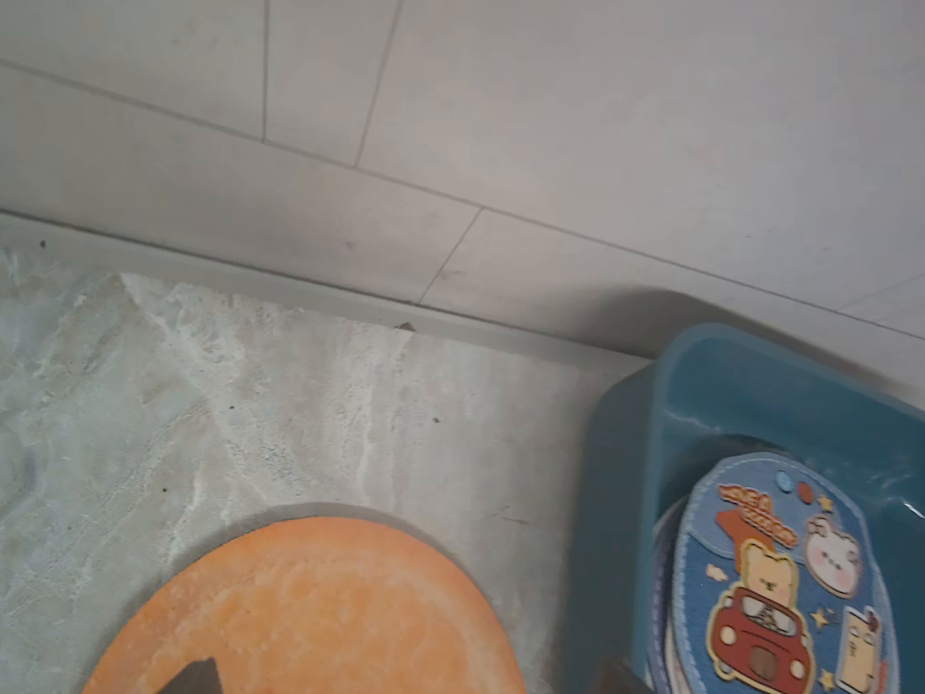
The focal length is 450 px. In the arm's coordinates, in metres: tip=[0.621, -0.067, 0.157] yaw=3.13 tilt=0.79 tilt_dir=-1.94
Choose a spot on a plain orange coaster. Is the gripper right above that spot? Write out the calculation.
Plain orange coaster: pixel (327, 622)
Going straight down, the gripper lands at: (326, 593)
Offset right in the image ≈ 0.001 m
Offset up in the image ≈ -0.012 m
Image right, in the arm's axes = (cos(yaw), sin(yaw)) = (cos(3.13), sin(3.13)) = (-1.000, 0.012)
Image up, in the arm's axes = (-sin(yaw), cos(yaw)) = (-0.012, -1.000)
Move = offset right × image right + offset up × image up = 0.001 × (-1.000, 0.012) + (-0.012) × (-0.012, -1.000) = (-0.001, 0.012) m
New position = tip + move = (0.621, -0.067) + (-0.001, 0.012) = (0.620, -0.055) m
Distance to move = √((-0.001)² + 0.012²) = 0.012 m
Lined up (within 0.02 m)? 0.012 < 0.02, so yes
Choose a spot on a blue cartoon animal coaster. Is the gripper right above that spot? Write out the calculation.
Blue cartoon animal coaster: pixel (776, 610)
Going straight down, the gripper lands at: (326, 593)
Offset right in the image ≈ 0.262 m
Offset up in the image ≈ -0.018 m
Image right, in the arm's axes = (cos(yaw), sin(yaw)) = (cos(3.13), sin(3.13)) = (-1.000, 0.012)
Image up, in the arm's axes = (-sin(yaw), cos(yaw)) = (-0.012, -1.000)
Move = offset right × image right + offset up × image up = 0.262 × (-1.000, 0.012) + (-0.018) × (-0.012, -1.000) = (-0.262, 0.021) m
New position = tip + move = (0.621, -0.067) + (-0.262, 0.021) = (0.359, -0.046) m
Distance to move = √((-0.262)² + 0.021²) = 0.263 m
Lined up (within 0.02 m)? 0.263 ≥ 0.02, so no
